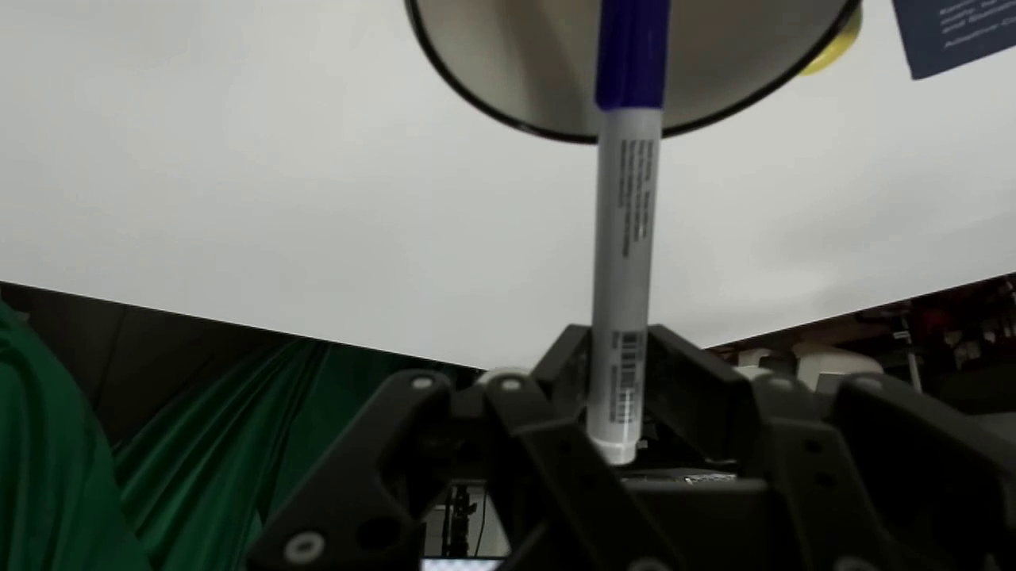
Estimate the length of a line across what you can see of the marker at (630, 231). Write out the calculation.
Real span ≈ 1.4 cm
Opposite edges: (596, 229), (652, 233)
Span in pixels = √((652 - 596)² + (233 - 229)²) = 56 px
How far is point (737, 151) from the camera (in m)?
0.314
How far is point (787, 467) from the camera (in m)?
0.091
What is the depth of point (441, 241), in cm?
43.0
